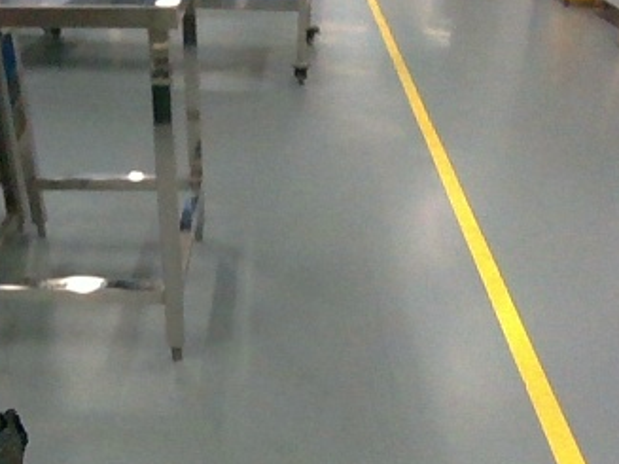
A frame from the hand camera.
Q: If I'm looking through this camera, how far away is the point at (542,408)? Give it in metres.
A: Its depth is about 1.63 m.
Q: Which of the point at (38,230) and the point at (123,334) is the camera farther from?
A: The point at (38,230) is the farther one.
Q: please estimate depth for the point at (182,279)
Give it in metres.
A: Estimated at 1.63 m.
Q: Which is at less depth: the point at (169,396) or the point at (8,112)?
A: The point at (169,396), it seems.
